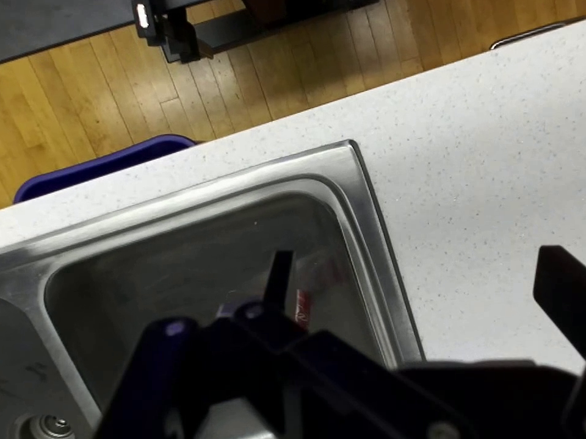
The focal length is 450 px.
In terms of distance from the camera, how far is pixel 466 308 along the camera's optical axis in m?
0.529

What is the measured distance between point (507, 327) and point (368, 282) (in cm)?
18.6

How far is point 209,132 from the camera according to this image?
135.1 cm

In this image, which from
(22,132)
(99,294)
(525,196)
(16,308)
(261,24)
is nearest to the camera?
(525,196)

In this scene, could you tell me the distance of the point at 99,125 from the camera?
1.359 metres

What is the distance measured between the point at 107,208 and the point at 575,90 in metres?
0.528

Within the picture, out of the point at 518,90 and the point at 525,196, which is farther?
the point at 525,196

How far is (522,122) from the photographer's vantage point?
468 mm

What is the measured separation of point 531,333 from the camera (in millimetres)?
535

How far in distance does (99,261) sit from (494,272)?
20.41 inches

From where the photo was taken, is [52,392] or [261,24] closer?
[52,392]

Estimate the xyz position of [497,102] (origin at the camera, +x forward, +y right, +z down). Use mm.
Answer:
(464, 221, -127)

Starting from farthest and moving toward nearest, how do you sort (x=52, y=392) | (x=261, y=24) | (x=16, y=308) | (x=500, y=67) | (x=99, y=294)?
(x=261, y=24) → (x=52, y=392) → (x=99, y=294) → (x=16, y=308) → (x=500, y=67)

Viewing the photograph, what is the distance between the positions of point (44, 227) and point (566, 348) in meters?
0.639

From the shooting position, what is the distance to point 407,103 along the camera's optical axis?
468 mm

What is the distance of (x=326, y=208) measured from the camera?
51.2 centimetres

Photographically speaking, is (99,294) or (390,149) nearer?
(390,149)

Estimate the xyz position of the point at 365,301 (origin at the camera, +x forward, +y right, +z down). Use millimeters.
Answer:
(533, 88, 99)

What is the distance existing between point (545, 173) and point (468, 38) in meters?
0.927

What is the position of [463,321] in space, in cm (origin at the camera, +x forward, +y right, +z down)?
(53.3, 20.9, 12.5)

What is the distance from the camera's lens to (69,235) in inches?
20.37

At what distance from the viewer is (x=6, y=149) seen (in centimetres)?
138.4

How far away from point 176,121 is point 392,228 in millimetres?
1003
